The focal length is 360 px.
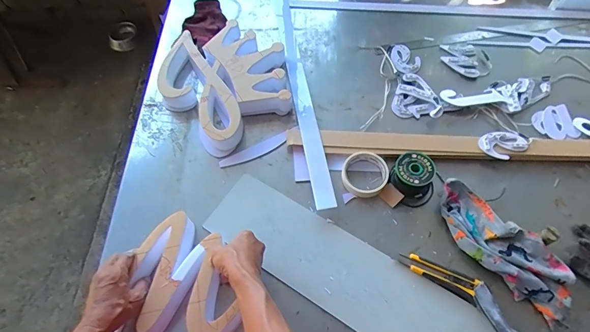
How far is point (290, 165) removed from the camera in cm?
74.4

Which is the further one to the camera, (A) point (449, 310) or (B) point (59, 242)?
(B) point (59, 242)

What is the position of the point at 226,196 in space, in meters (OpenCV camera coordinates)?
(-0.135, 0.059, 0.704)

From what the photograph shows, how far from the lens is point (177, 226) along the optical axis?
644 millimetres

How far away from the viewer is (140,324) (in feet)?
1.83

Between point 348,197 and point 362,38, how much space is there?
451mm

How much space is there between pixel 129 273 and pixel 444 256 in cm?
53.9

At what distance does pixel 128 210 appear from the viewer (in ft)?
2.32

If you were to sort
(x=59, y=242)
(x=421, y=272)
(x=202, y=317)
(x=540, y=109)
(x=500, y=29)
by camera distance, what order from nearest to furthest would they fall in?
(x=202, y=317), (x=421, y=272), (x=540, y=109), (x=500, y=29), (x=59, y=242)

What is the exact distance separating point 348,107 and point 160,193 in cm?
44.6

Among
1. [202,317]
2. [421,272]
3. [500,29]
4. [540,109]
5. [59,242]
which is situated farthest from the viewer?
[59,242]

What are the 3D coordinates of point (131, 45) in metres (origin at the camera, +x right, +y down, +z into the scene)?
(-0.876, -0.649, 1.931)

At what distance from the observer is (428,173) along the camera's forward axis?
2.162 feet

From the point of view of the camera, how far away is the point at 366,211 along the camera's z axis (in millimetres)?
691

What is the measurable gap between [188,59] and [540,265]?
839 mm

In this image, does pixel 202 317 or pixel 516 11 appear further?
pixel 516 11

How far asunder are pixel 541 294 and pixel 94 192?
1600 mm

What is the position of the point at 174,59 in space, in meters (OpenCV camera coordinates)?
(-0.281, -0.248, 0.838)

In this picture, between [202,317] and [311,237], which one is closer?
[202,317]

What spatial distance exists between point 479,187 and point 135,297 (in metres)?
0.65

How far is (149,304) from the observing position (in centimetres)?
57.3

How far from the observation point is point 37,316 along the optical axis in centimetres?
140.6

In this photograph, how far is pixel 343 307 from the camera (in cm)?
60.0
